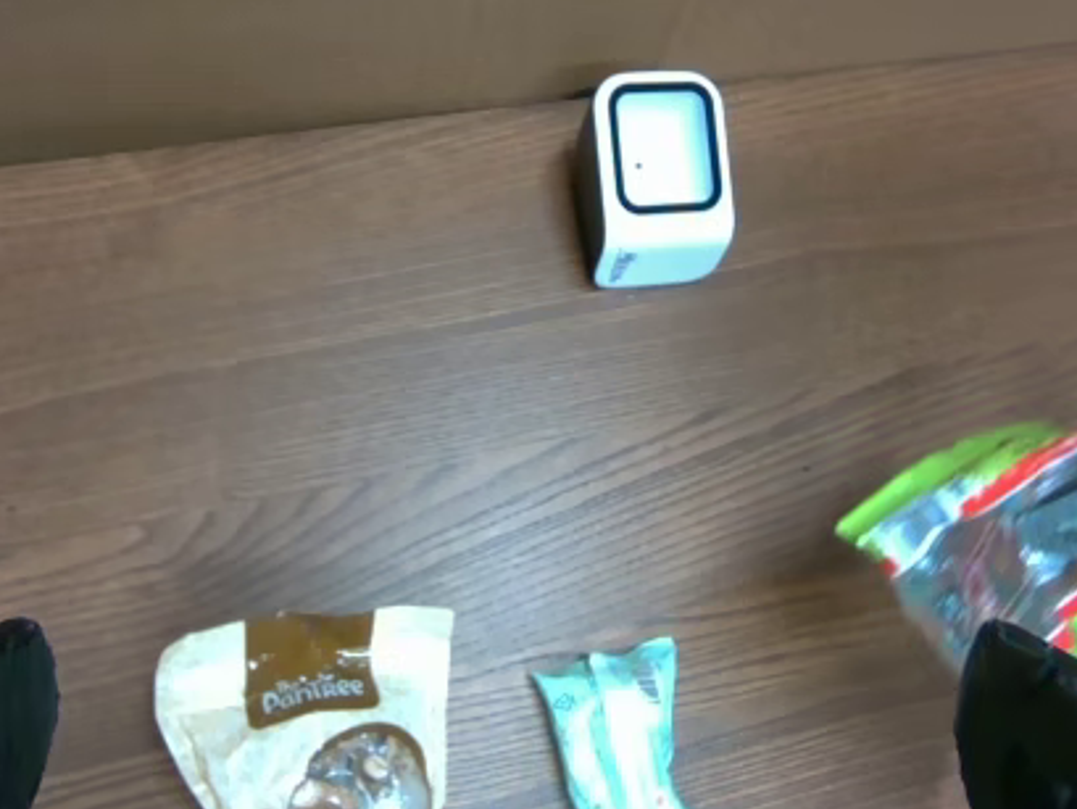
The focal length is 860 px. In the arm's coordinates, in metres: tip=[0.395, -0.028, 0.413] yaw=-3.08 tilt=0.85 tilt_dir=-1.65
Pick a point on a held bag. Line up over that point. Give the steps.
Held bag: at (1041, 559)
Going straight down, the gripper lands at: (370, 701)
Gap right in the image ~ 0.289 m
Gap up in the image ~ 0.060 m
Image right, in the arm's axes = (cos(yaw), sin(yaw)) = (cos(-3.08), sin(-3.08)) = (-0.998, -0.062)
Image up, in the arm's axes = (-sin(yaw), cos(yaw)) = (0.062, -0.998)
Move = gap right * image right + gap up * image up = 0.289 * (-0.998, -0.062) + 0.060 * (0.062, -0.998) = (-0.285, -0.078) m
Target = tip + move = (0.395, -0.028) + (-0.285, -0.078) = (0.110, -0.106) m
Length of the move = sqrt((-0.285)**2 + (-0.078)**2) = 0.295 m
Already lined up (within 0.02 m)? 0.295 >= 0.02, so no
